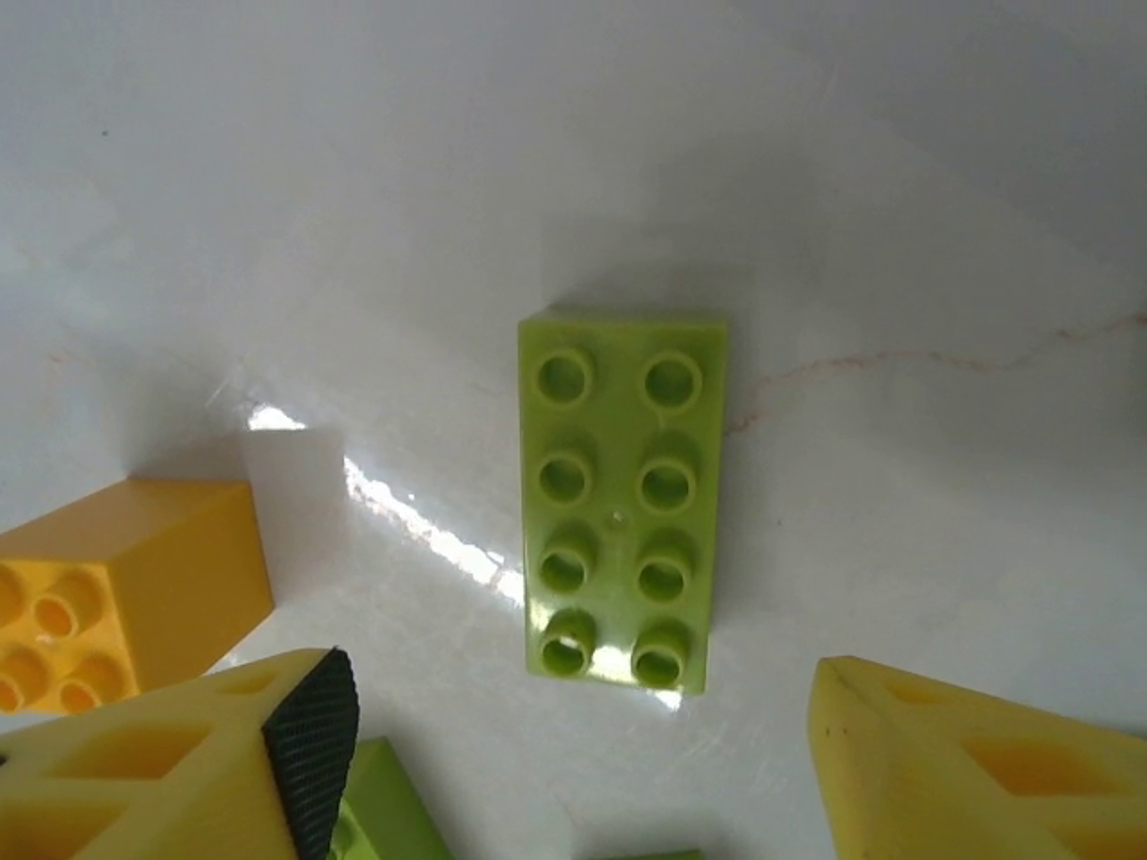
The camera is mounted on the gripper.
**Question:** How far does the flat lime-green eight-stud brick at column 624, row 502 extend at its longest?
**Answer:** 6.4 cm.

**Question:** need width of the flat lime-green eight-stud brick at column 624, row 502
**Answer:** 3.2 cm.

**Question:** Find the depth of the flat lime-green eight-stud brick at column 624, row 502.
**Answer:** 11.4 cm.

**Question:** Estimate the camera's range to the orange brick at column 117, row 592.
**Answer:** 11.6 cm.

